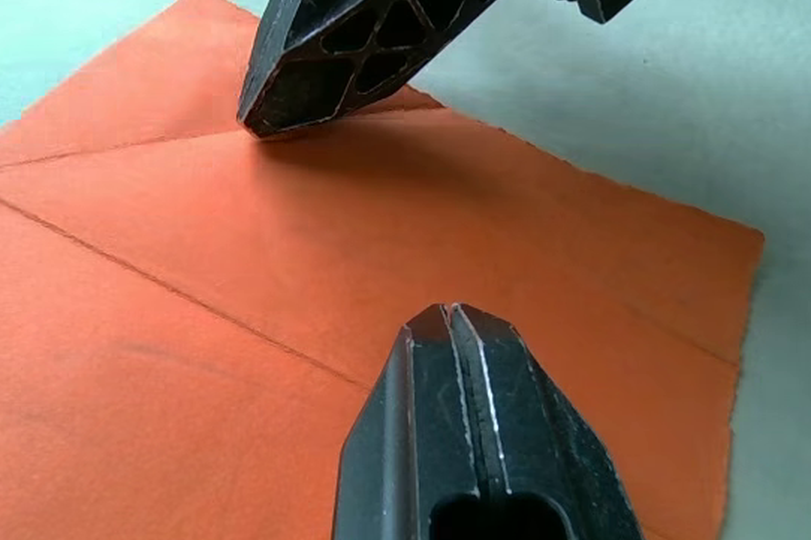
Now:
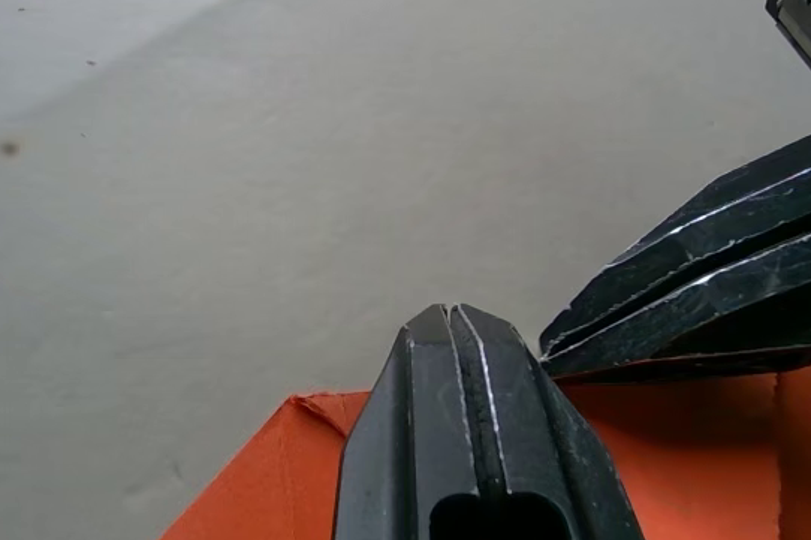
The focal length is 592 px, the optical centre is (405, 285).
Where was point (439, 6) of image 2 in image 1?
out of view
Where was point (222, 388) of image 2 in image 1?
out of view
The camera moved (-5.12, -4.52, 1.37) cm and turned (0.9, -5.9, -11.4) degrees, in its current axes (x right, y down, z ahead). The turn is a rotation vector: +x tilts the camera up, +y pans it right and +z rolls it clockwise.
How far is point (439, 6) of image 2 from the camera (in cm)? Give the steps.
Same point in image 1: out of view, so can't triangulate
Depth by eye ≈ 15.3 cm
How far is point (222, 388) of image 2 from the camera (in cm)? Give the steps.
Same point in image 1: out of view, so can't triangulate
Depth by eye ≈ 9.2 cm
